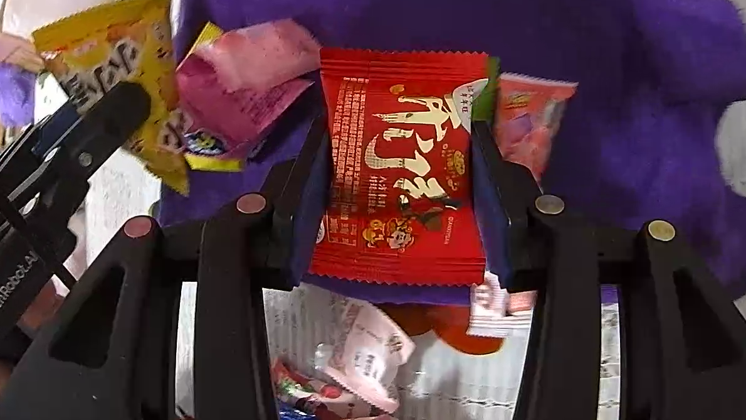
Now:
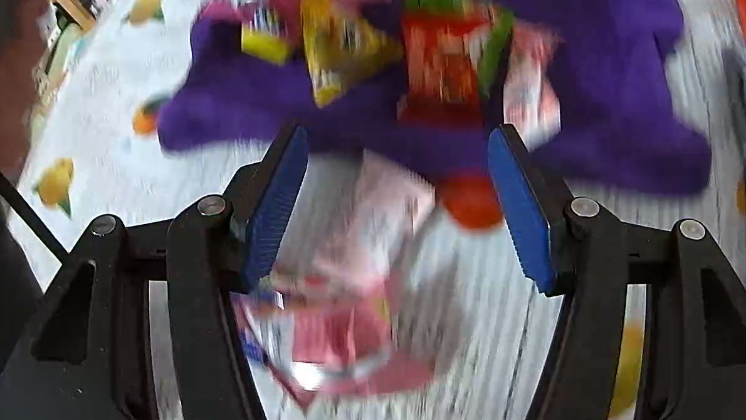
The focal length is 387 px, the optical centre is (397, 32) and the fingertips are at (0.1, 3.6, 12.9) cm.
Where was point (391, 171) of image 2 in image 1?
[368, 308]
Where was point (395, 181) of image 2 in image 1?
[376, 318]
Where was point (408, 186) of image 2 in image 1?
[389, 326]
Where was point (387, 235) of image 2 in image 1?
[376, 369]
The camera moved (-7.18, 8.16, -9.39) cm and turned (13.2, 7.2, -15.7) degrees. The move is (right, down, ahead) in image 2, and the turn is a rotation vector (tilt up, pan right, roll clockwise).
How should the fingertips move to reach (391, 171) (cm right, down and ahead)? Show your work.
Same point in image 1: (368, 308)
Lens distortion: too large to triangulate
Estimated depth ≈ 21.5 cm
Right of the camera ≈ -0.3 cm
Down from the camera ≈ 8.1 cm
From the fingertips = (right, down, depth) - fingertips = (-0.3, 8.1, 21.5) - (0.1, 3.6, 12.9) = (-0.4, 4.5, 8.6) cm
Between the fingers? no
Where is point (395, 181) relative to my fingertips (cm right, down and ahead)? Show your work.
Same point in image 1: (376, 318)
Lens distortion: too large to triangulate
Estimated depth ≈ 21.0 cm
Right of the camera ≈ -0.1 cm
Down from the camera ≈ 8.5 cm
From the fingertips = (right, down, depth) - fingertips = (-0.1, 8.5, 21.0) - (0.1, 3.6, 12.9) = (-0.2, 4.9, 8.1) cm
Between the fingers? no
